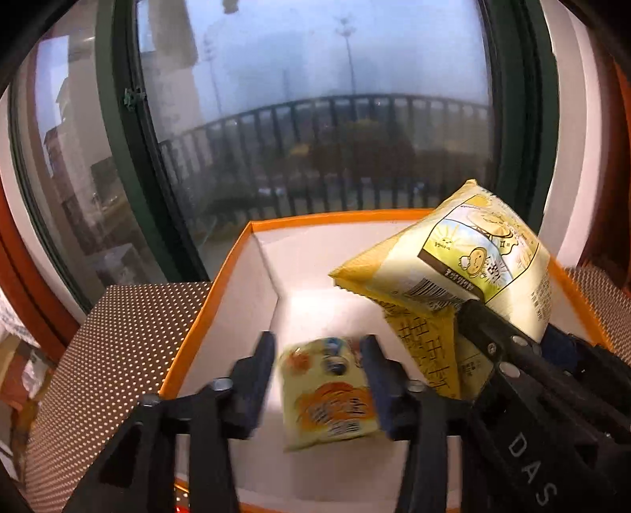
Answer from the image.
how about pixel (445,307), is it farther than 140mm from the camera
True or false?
false
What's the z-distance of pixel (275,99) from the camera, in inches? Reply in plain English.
The estimated depth of pixel (275,99) from the camera is 14.5in.
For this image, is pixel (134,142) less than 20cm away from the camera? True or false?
false
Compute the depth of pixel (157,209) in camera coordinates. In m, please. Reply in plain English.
In this image, the depth of pixel (157,209) is roughly 0.464m.
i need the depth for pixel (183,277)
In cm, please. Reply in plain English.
Relative to the camera, pixel (183,277) sits at a depth of 55.8cm.
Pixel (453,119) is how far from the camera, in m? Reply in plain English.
The depth of pixel (453,119) is 0.343m.
